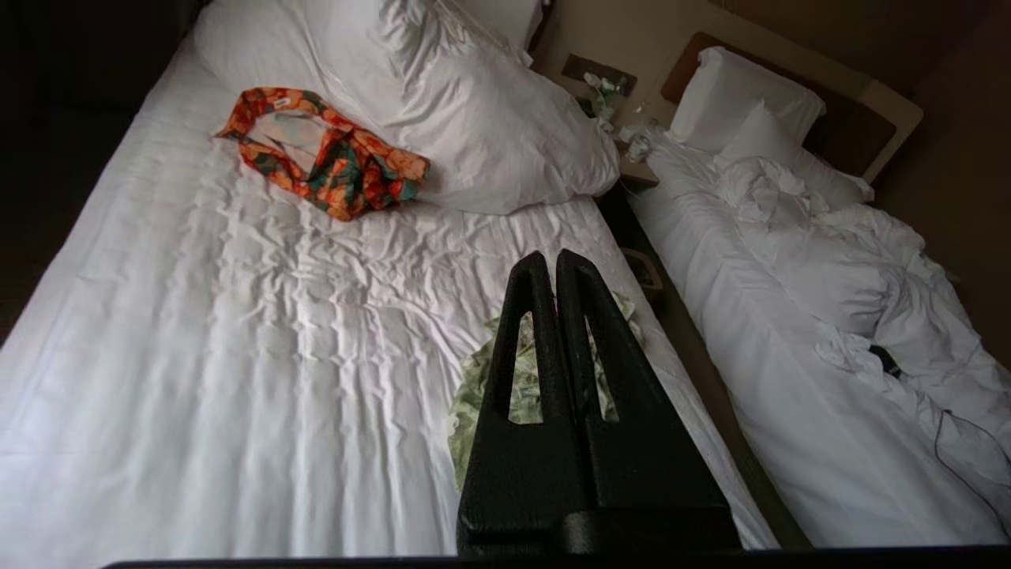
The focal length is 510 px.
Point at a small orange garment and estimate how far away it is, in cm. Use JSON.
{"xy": [366, 175], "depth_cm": 107.3}
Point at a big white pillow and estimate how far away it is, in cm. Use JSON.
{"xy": [458, 105], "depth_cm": 116.8}
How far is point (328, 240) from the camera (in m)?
1.014
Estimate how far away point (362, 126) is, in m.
1.164
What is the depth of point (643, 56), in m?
2.165
